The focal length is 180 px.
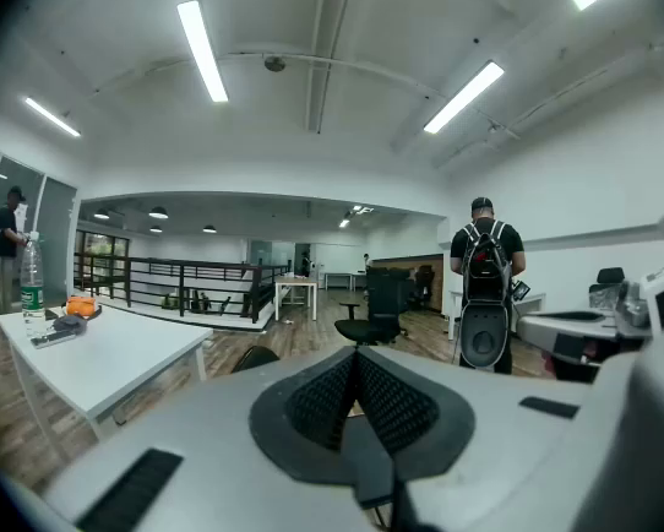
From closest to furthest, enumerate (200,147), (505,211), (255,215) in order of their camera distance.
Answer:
1. (505,211)
2. (200,147)
3. (255,215)

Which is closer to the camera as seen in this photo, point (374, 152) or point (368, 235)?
point (374, 152)

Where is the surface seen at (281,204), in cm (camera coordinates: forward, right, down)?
(499.8, -145.4, -172.6)

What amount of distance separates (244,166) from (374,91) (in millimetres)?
2389

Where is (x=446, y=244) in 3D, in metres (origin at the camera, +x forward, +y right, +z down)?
(3.399, 2.378, -0.429)

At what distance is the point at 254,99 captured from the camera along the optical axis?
2227 millimetres

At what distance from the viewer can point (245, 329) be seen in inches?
109.33

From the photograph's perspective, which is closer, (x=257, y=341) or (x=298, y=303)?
(x=257, y=341)

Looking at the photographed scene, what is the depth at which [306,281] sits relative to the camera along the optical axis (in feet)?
12.862

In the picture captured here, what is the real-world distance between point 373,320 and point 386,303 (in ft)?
0.817

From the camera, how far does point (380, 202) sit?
311.7 cm

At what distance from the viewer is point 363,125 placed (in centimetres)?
268.1

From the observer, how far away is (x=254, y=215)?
489.1cm

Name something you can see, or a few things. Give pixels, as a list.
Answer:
- backpack [488,264]

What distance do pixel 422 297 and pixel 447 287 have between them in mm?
873

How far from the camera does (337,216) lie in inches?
208.53

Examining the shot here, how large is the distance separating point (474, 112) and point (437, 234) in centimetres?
245.9

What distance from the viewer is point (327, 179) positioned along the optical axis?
118.07 inches
